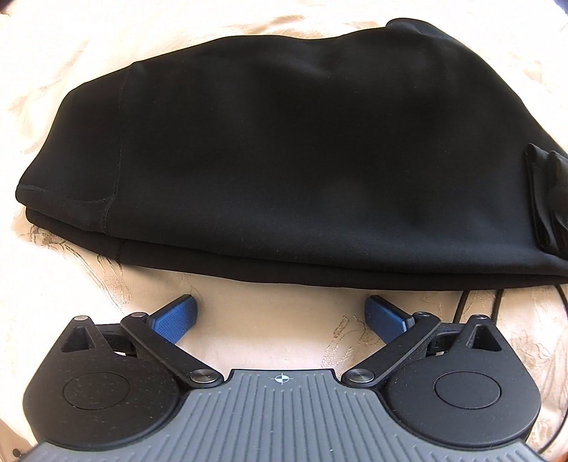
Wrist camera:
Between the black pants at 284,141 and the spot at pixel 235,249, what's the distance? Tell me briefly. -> Roughly 2.5 in in a straight line.
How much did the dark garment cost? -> Can't tell from the photo.
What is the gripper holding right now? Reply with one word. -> Nothing
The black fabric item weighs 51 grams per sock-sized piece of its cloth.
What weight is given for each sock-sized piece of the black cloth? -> 51 grams
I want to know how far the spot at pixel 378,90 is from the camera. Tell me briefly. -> Close to 5.4 in.
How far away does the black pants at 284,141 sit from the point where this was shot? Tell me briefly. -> I'd say 5.5 in.
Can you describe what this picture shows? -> A folded black garment lies on a pale, faintly patterned cloth, with a gripper's two dark fingers with blue pads open in front of it.
